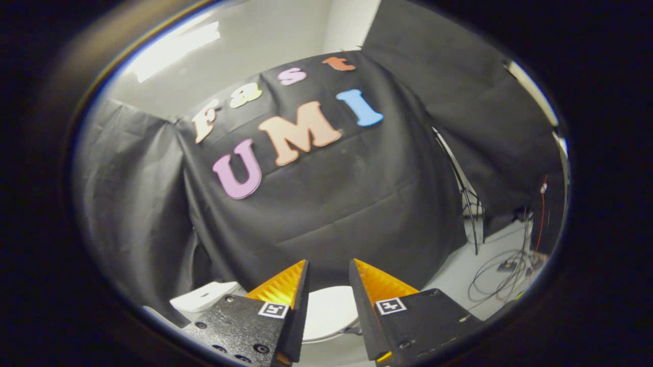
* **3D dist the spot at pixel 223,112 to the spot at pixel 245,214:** 75.2 centimeters
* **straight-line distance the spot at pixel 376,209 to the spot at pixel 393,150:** 33.0 centimeters
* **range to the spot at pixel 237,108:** 76.5 centimeters
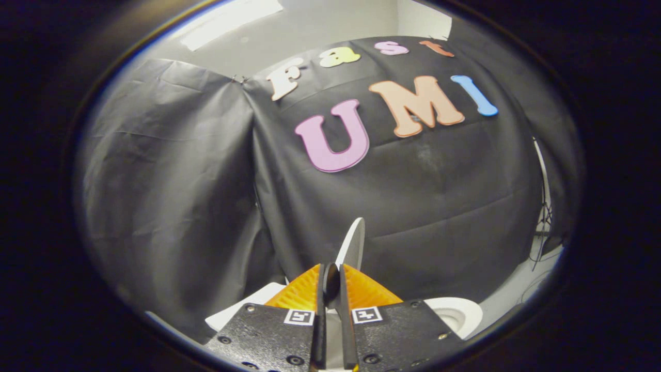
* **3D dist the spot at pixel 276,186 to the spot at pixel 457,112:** 83.4 centimeters
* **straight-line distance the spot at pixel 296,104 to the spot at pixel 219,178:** 50.9 centimeters
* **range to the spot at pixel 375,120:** 55.0 centimeters
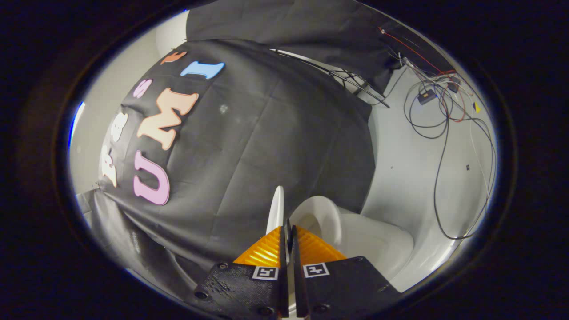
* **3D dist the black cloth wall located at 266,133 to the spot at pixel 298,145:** 13.8 centimeters
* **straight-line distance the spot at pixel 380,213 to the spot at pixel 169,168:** 90.2 centimeters
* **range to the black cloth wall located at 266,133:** 54.6 centimeters
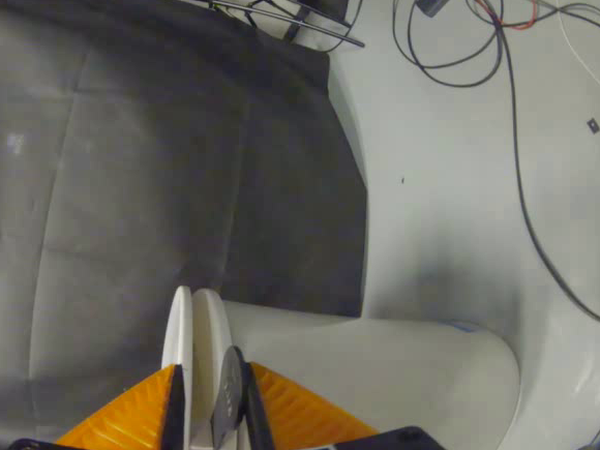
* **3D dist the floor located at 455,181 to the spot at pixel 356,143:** 27.4 centimeters
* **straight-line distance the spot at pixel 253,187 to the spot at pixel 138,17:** 51.2 centimeters
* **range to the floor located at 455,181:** 40.2 centimeters
